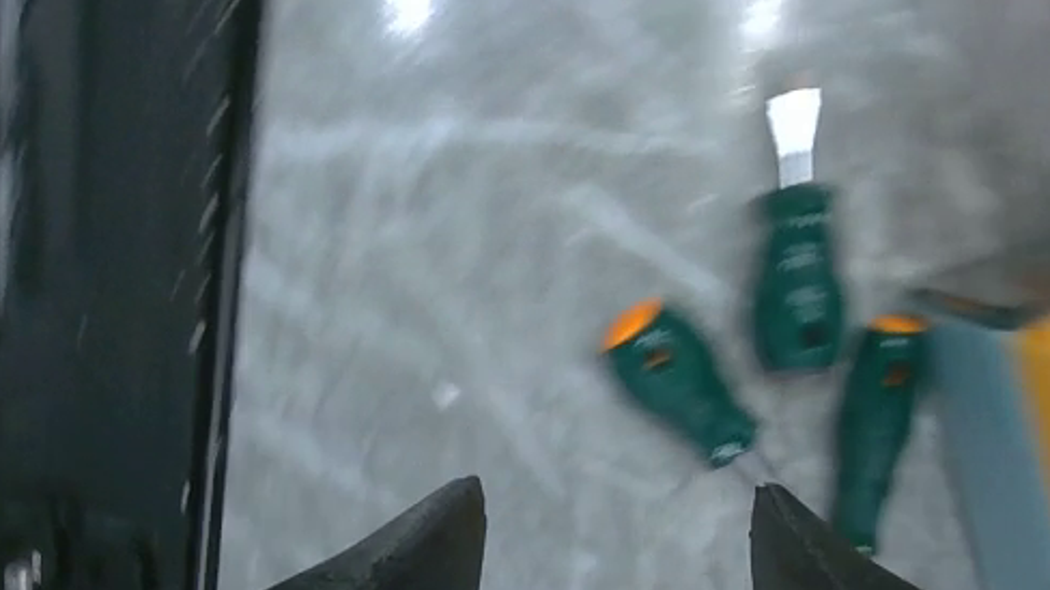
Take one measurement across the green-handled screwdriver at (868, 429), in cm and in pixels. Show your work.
Physical span: about 2.4 cm
Edges: (838, 422), (907, 439)
Span in the image = sqrt((907 - 838)^2 + (439 - 422)^2) = 71 px
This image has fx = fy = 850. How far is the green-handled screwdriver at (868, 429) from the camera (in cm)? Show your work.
Depth = focal length * physical span / span in the image = 850 * 2.4 / 71 = 28.7 cm
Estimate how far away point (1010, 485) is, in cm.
25.9
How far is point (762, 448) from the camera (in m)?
0.31
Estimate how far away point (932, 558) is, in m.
0.32
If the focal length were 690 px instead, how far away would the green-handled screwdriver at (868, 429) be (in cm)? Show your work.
Depth = focal length * physical span / span in the image = 690 * 2.4 / 71 = 23.3 cm
